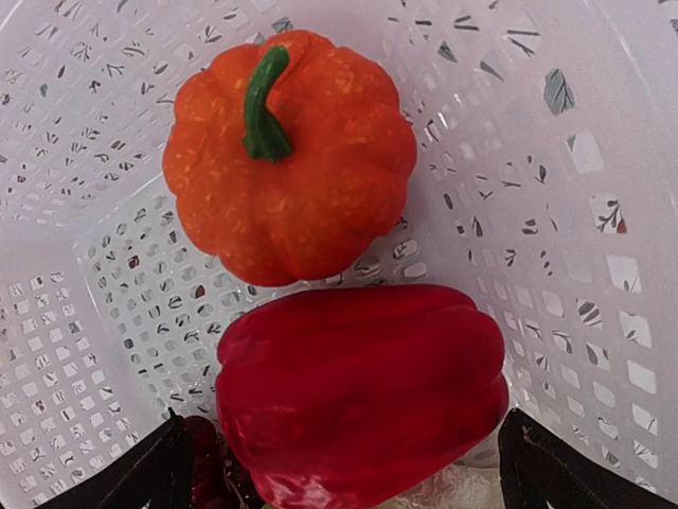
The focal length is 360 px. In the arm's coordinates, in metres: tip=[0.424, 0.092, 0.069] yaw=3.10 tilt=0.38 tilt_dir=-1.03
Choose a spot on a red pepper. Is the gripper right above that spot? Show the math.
Red pepper: pixel (360, 392)
Where the gripper would land: (345, 437)
Error right in the image ≈ 0.005 m
Error up in the image ≈ 0.017 m
Image right, in the arm's axes = (cos(yaw), sin(yaw)) = (cos(3.10), sin(3.10)) = (-0.999, 0.042)
Image up, in the arm's axes = (-sin(yaw), cos(yaw)) = (-0.042, -0.999)
Move = error right × image right + error up × image up = 0.005 × (-0.999, 0.042) + 0.017 × (-0.042, -0.999) = (-0.006, -0.017) m
Goal = tip + move = (0.424, 0.092) + (-0.006, -0.017) = (0.418, 0.075) m
Length of the move = √((-0.006)² + (-0.017)²) = 0.018 m
Lined up (within 0.02 m)? 0.018 < 0.02, so yes
